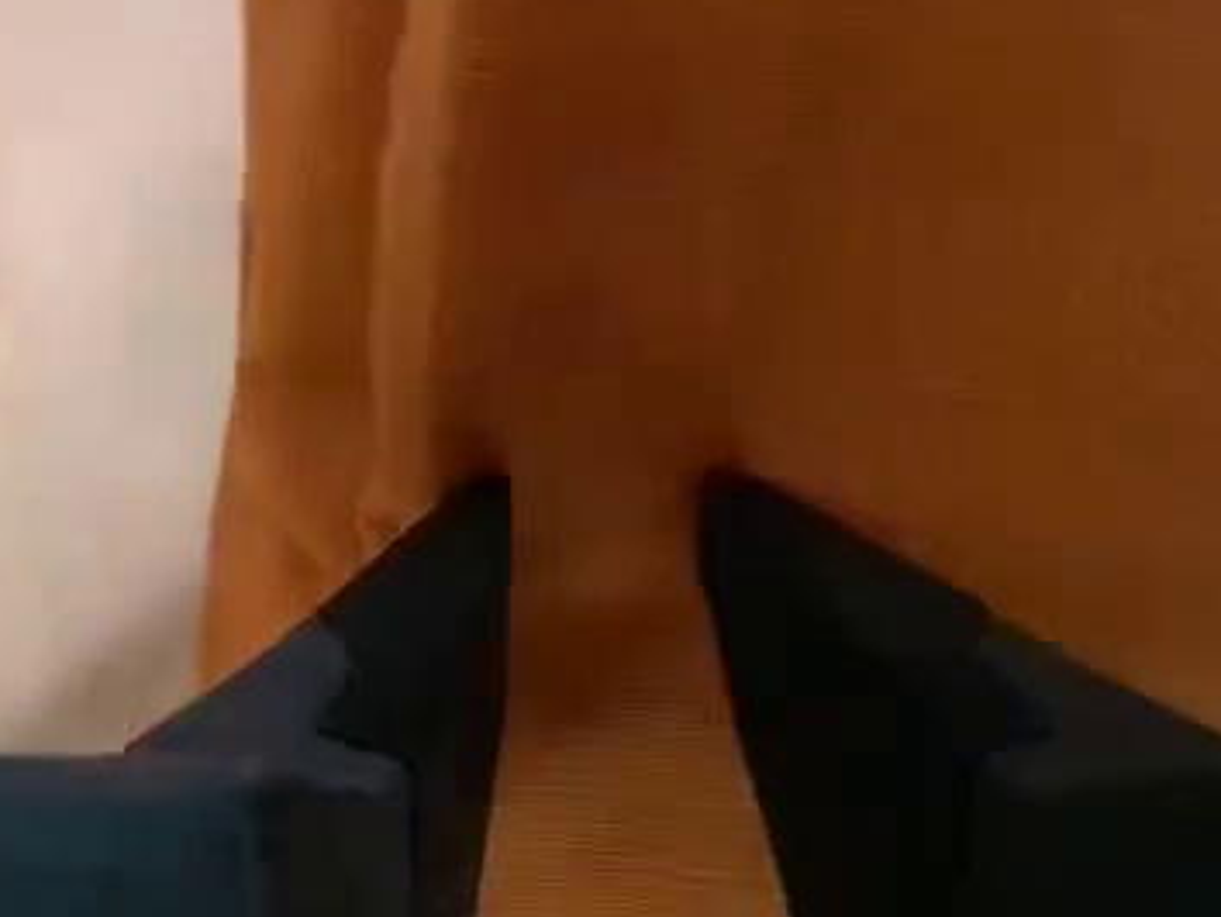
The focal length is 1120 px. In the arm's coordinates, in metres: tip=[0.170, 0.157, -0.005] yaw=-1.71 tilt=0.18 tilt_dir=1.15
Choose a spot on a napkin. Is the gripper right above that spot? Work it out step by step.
Napkin: at (601, 549)
Going straight down, the gripper lands at: (622, 529)
Error right in the image ≈ -0.002 m
Error up in the image ≈ -0.001 m
Image right, in the arm's axes = (cos(yaw), sin(yaw)) = (cos(-1.71), sin(-1.71)) = (-0.139, -0.990)
Image up, in the arm's axes = (-sin(yaw), cos(yaw)) = (0.990, -0.139)
Move = error right · image right + error up · image up = -0.002 · (-0.139, -0.990) + (-0.001) · (0.990, -0.139) = (-0.001, 0.002) m
New position = tip + move = (0.170, 0.157) + (-0.001, 0.002) = (0.169, 0.159) m
Distance to move = √((-0.001)² + 0.002²) = 0.002 m
Lined up (within 0.02 m)? 0.002 < 0.02, so yes
